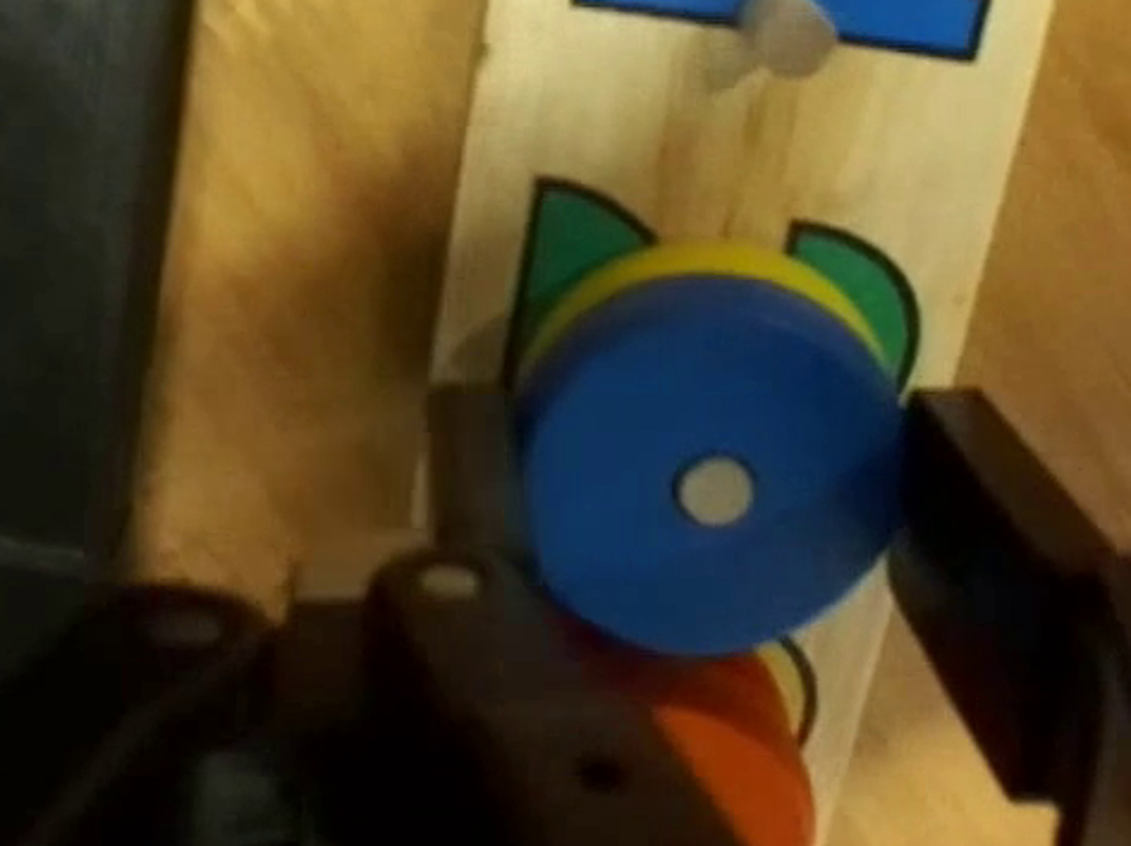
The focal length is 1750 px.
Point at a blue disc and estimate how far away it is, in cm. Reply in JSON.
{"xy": [704, 395], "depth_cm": 15.5}
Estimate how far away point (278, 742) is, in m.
0.12
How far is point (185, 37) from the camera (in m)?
0.17
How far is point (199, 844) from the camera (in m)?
0.12
